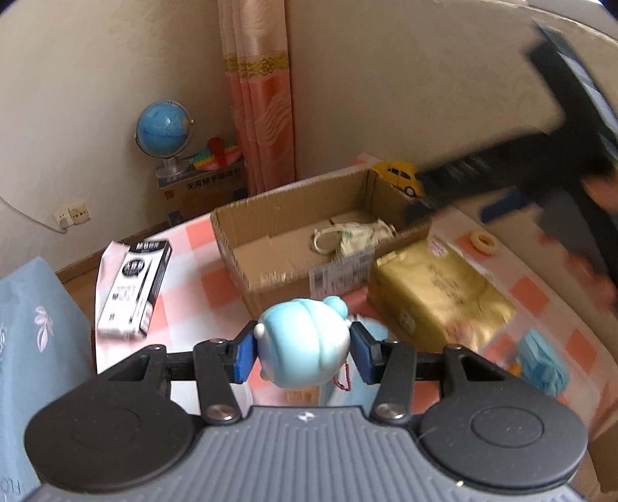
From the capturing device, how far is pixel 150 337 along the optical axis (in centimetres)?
29.0

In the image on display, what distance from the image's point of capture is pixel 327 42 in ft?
1.79

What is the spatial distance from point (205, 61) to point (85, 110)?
1.654ft

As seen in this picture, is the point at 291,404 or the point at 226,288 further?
the point at 226,288

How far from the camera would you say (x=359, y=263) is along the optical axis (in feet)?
0.96

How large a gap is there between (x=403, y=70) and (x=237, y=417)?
554mm

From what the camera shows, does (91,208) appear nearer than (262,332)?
No

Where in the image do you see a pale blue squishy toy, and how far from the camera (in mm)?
(305, 344), 116 mm

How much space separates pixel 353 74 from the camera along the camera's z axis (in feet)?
1.74

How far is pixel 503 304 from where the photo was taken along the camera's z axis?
23.0cm

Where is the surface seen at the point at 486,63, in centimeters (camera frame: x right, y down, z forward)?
(25.6, -27.8, 27.6)

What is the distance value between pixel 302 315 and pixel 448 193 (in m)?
0.11

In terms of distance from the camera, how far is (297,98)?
0.77m

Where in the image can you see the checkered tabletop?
(193, 278)

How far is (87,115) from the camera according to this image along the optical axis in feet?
2.45

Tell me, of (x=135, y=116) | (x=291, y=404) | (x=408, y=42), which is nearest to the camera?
(x=291, y=404)

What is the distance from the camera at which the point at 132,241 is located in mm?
1170

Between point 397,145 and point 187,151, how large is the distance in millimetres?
903

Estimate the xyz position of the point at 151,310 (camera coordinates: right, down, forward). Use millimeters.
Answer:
(-188, 62, 311)
